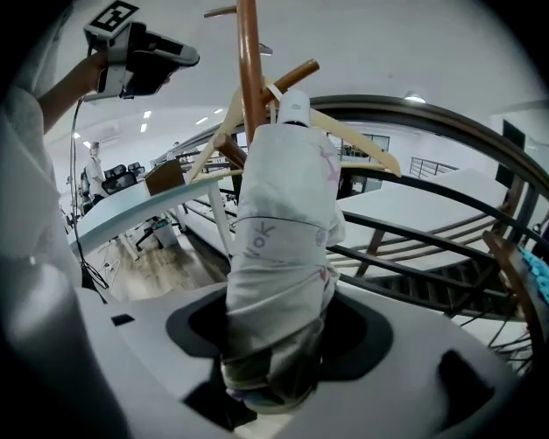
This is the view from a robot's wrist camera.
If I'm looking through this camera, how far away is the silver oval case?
silver oval case not found

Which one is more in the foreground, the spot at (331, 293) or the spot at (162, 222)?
the spot at (331, 293)

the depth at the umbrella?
roughly 7.2 centimetres

